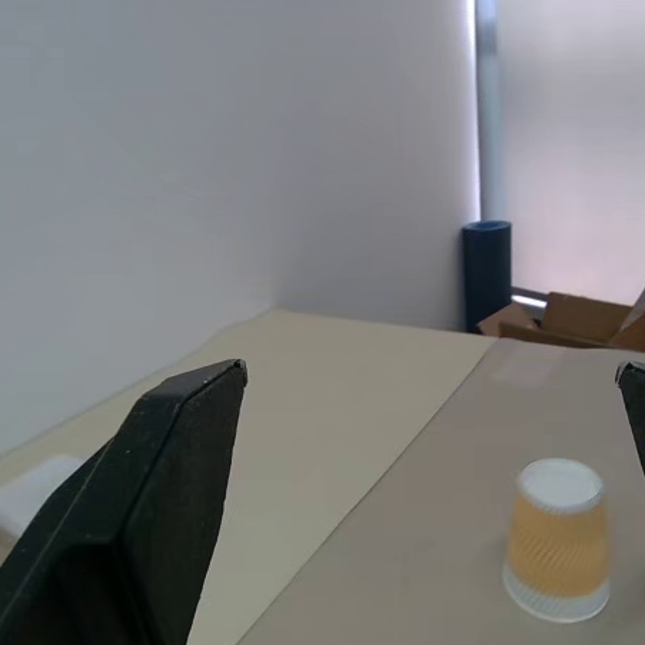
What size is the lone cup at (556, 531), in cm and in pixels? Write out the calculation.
Actual size ≈ 10.2 cm
Edges: (556, 458), (556, 621)
Size in pixels = 621 - 458 = 163 px
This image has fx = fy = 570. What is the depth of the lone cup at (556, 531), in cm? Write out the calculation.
Distance from the camera = focal length * actual size / size in pixels = 570 * 10.2 / 163 = 35.7 cm
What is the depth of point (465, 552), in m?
0.411
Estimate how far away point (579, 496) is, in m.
0.344
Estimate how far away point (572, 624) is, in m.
0.347
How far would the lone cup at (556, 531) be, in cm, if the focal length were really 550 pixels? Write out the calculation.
Distance from the camera = focal length * actual size / size in pixels = 550 * 10.2 / 163 = 34.4 cm
